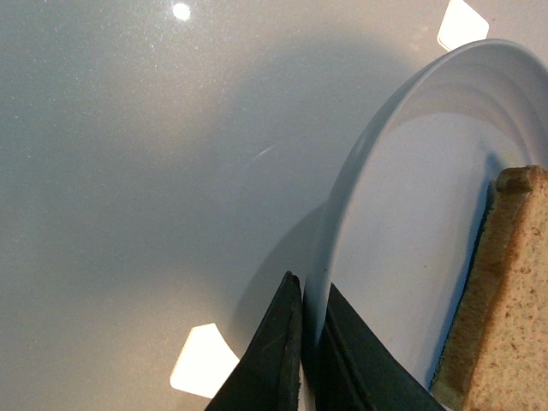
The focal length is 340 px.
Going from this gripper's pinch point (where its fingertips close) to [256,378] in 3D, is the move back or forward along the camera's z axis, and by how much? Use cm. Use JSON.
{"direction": "back", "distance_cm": 3.8}

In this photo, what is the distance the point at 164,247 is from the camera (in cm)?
15.4

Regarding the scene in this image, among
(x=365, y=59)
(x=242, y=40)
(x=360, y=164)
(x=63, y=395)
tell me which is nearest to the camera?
(x=360, y=164)

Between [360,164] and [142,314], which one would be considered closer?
[360,164]

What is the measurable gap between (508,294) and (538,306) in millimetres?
23

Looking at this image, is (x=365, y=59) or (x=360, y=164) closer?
(x=360, y=164)

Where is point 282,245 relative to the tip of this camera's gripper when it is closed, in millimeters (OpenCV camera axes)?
(-4, -4, 71)

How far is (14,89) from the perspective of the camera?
13.6 centimetres

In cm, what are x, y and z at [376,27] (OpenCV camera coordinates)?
(6.3, -11.1, 20.7)

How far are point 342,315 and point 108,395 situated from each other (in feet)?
0.395

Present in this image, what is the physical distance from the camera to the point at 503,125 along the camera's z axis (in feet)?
0.524

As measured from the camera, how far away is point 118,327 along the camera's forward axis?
0.481 ft

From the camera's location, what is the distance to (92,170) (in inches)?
5.70

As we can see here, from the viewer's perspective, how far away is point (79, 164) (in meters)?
0.143

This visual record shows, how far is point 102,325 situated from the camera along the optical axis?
0.145 m

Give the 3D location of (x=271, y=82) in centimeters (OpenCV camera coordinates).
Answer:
(-0.1, -6.6, 17.7)

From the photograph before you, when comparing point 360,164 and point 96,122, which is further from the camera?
point 96,122

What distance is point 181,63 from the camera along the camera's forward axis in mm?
162

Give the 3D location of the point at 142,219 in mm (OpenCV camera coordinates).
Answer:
(-58, 4, 152)

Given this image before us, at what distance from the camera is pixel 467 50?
0.389 feet

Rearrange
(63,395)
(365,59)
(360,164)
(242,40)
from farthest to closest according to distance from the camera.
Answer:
(365,59) → (242,40) → (63,395) → (360,164)

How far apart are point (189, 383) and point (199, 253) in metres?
0.060

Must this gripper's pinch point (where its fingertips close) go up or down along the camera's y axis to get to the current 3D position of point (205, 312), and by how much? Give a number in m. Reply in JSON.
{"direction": "down", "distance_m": 0.027}

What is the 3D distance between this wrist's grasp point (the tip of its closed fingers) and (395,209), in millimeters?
51

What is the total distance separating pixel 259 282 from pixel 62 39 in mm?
138

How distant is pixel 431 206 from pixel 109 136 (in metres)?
0.141

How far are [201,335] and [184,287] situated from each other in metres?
0.024
